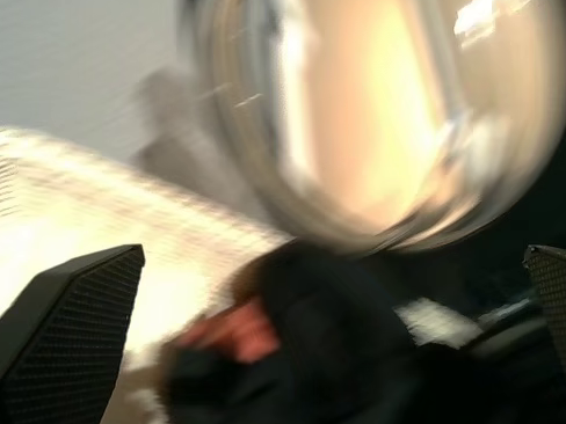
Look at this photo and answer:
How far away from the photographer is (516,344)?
0.397 m

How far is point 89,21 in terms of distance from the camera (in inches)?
30.73

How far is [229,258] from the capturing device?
316 millimetres

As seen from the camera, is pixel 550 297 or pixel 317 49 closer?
pixel 550 297

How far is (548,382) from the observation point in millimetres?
377

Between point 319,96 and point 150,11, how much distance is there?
0.656 meters

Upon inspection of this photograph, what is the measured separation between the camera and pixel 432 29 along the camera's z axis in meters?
0.280

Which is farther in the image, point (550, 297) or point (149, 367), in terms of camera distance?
point (149, 367)

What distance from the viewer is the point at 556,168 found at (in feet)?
0.938

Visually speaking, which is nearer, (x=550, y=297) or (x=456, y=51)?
(x=550, y=297)

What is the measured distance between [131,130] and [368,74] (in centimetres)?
53.6

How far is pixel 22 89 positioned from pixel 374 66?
60.4 cm

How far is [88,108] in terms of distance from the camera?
727 mm

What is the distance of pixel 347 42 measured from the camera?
1.021 feet

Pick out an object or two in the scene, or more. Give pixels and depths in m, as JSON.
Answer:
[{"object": "coral-red garment", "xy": [226, 335], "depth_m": 0.297}]

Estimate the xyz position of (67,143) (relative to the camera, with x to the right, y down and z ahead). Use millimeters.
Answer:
(-330, -106, 694)

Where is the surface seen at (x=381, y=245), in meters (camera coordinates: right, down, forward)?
(0.075, 0.025, 0.349)

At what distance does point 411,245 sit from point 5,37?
70.1 cm
